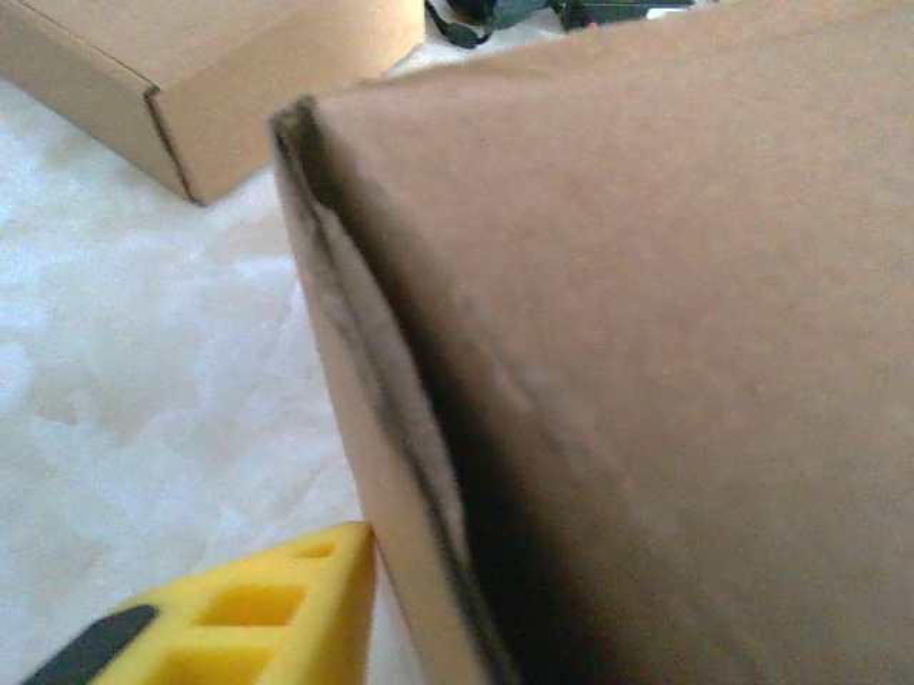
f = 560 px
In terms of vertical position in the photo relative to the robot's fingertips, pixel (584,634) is further down.
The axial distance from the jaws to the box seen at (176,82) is 13.2 centimetres.
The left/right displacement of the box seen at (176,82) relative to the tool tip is 9.1 centimetres to the left.
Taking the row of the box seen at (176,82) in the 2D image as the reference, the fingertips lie below it.
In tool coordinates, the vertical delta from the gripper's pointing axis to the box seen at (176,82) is 7.0 centimetres up.
